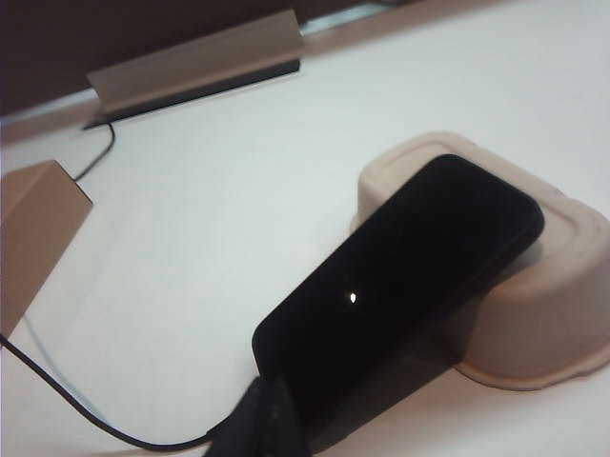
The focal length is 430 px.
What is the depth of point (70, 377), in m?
0.31
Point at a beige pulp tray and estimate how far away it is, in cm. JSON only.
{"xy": [544, 325], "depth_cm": 20.5}
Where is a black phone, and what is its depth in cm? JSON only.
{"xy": [400, 285], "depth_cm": 21.7}
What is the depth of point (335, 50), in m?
0.64
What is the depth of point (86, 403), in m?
0.29
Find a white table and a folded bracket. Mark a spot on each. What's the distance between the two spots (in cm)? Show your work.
White table: pixel (238, 189), depth ~ 43.2 cm
Folded bracket: pixel (192, 68), depth ~ 71.6 cm
Offset in the image plane ~ 25.6 cm
Depth offset = 71.6 - 43.2 = 28.4 cm
Total distance = sqrt(offset in the image plane**2 + depth offset**2) = sqrt(25.6**2 + 28.4**2) = 38.2 cm
